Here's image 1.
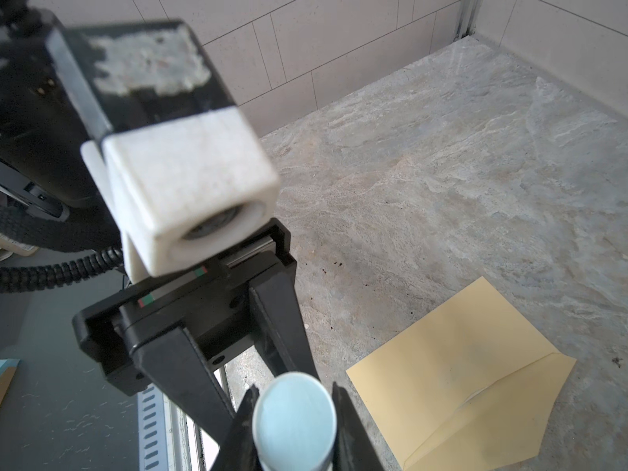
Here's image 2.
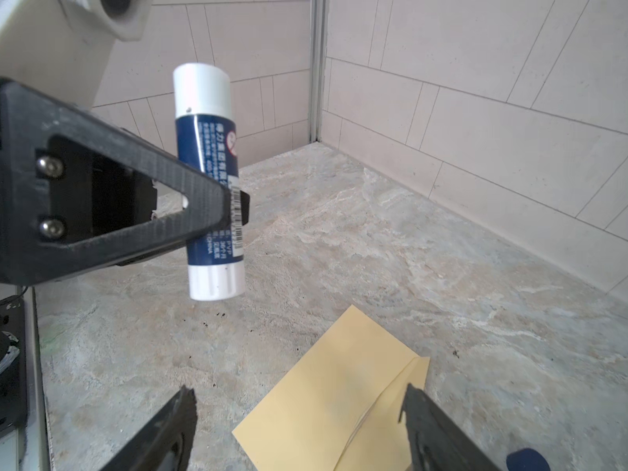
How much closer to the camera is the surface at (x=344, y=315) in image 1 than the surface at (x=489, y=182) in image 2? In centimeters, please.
17.2 centimetres
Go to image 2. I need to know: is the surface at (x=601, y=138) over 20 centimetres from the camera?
yes
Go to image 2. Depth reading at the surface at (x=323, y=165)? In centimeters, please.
~71.1 centimetres
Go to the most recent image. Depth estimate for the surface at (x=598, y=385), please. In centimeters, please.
~33.7 centimetres
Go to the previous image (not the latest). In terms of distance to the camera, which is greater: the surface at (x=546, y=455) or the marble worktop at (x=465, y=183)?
the marble worktop at (x=465, y=183)
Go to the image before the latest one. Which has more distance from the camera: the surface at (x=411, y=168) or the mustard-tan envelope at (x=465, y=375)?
the surface at (x=411, y=168)
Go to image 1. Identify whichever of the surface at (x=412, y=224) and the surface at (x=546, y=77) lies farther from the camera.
the surface at (x=546, y=77)
